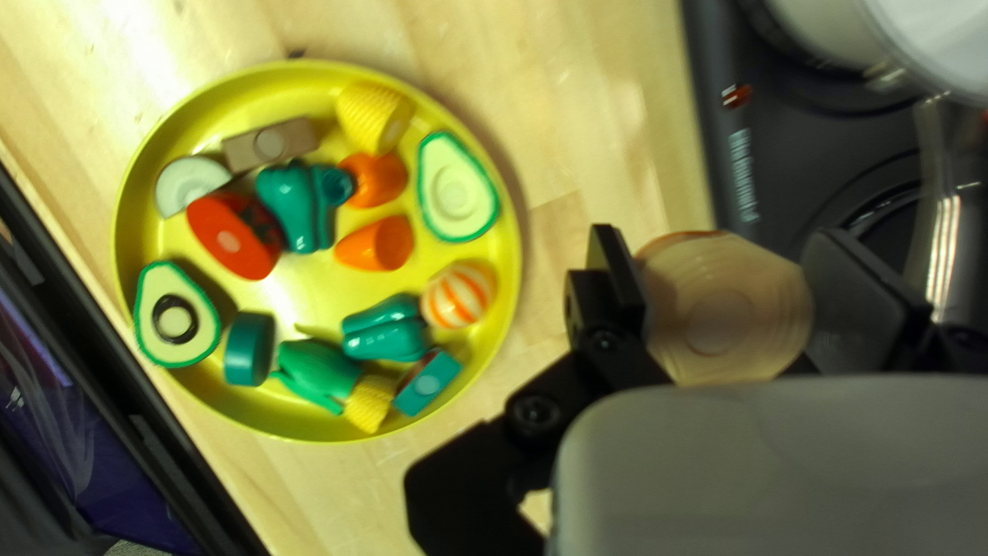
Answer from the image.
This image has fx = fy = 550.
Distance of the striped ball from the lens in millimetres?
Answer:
352
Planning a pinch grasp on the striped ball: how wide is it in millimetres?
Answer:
48
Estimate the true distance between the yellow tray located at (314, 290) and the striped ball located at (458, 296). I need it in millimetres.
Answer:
101
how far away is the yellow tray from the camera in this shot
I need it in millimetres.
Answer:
371
